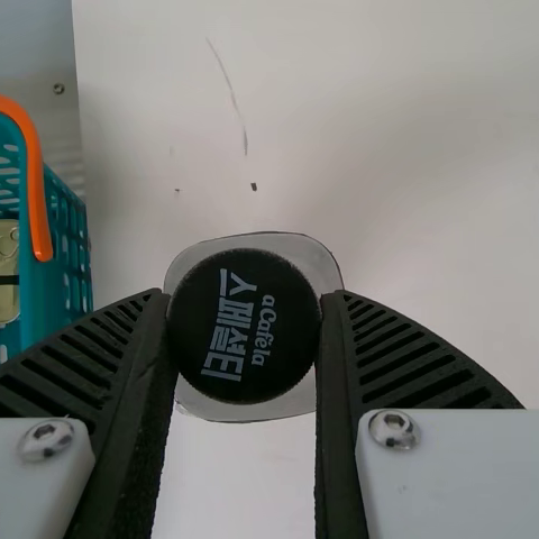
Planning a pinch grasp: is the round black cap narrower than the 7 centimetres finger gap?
Yes.
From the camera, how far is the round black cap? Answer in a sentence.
Its depth is about 11.0 centimetres.
